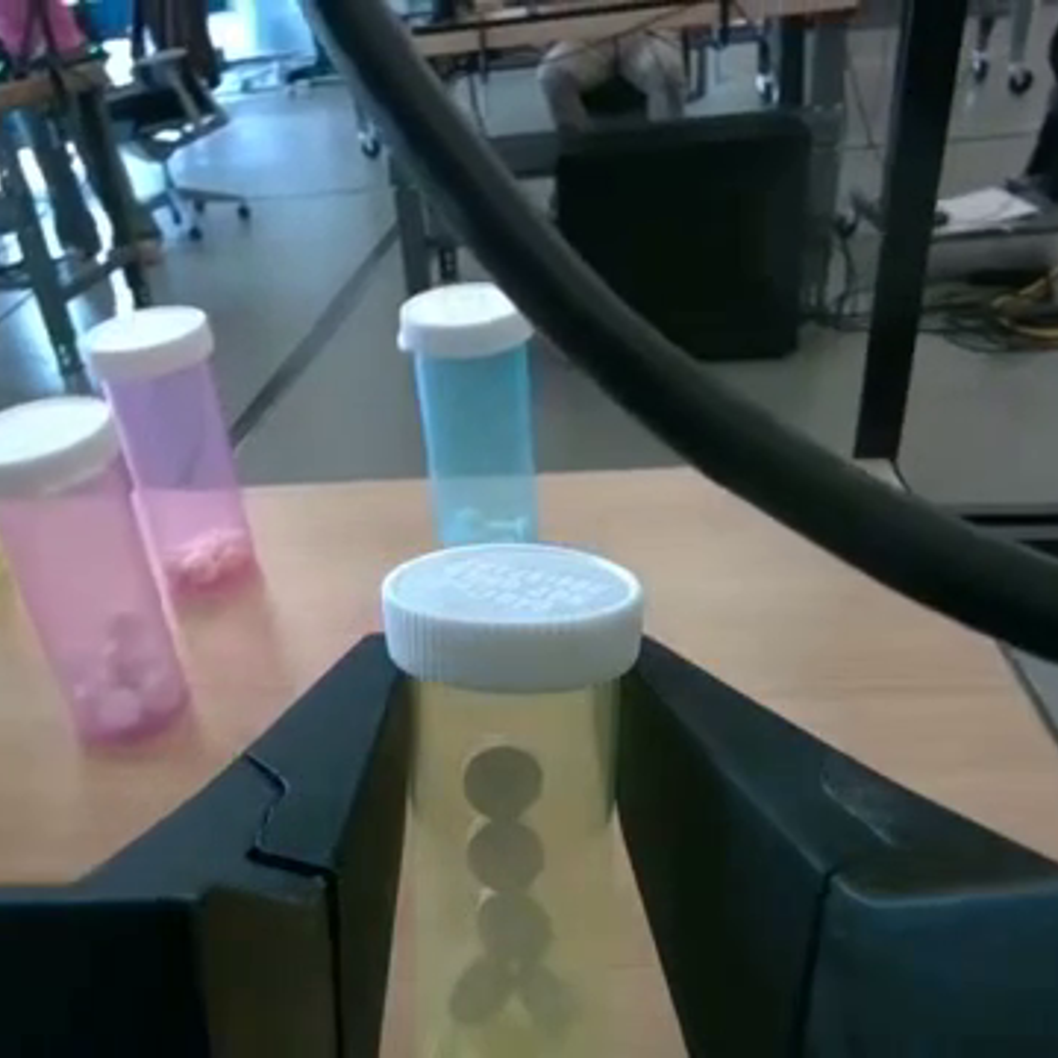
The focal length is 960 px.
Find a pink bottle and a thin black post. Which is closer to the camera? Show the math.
Pink bottle: at (36, 456), depth ≈ 15.3 cm
Thin black post: at (897, 292), depth ≈ 23.1 cm
Depths: 15.3 < 23.1
Closer: pink bottle
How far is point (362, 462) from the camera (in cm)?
220.3
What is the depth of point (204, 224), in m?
4.300
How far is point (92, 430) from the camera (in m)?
0.159
